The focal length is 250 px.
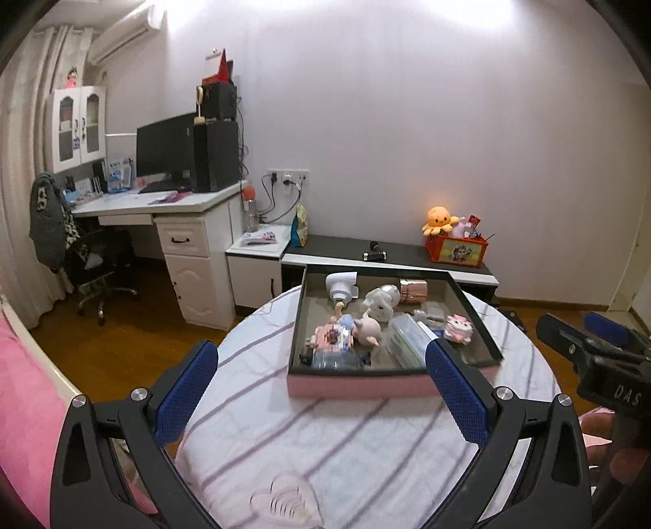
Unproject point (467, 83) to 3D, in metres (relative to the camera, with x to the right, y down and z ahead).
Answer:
(0.849, -1.059, 0.951)

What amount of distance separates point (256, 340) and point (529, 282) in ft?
6.715

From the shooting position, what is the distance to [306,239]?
1420mm

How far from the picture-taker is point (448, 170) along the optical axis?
123.0 cm

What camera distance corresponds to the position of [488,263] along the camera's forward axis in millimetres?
1444

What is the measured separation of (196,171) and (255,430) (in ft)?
3.969

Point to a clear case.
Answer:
[407, 344]

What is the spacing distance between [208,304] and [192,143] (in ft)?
2.764

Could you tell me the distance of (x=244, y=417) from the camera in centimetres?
24.2

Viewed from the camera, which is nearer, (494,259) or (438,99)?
(438,99)

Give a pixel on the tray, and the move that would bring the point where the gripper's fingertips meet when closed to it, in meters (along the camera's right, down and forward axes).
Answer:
[358,385], offset (0.044, 0.097, 0.128)

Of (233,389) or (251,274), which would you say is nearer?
(233,389)

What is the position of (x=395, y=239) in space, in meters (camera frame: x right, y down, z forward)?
(0.460, -0.173, 1.473)

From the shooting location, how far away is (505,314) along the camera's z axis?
57.07 inches

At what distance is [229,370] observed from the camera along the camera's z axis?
0.985ft

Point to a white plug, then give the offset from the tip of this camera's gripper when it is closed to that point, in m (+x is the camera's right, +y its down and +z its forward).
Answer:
[341, 285], offset (0.036, -0.005, 0.289)

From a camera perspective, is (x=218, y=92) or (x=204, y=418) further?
(x=218, y=92)

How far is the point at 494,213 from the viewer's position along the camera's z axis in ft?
4.223

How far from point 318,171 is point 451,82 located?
0.973 meters

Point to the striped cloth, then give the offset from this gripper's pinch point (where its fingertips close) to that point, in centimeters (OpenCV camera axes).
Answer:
[334,440], offset (1.6, 15.2, 9.5)

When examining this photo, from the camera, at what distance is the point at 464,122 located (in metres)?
1.075

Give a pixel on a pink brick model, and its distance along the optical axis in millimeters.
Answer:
(330,340), 327 millimeters

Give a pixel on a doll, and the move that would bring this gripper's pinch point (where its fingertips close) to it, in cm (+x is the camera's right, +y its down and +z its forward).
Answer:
(366,328), offset (6.6, 4.9, 20.7)
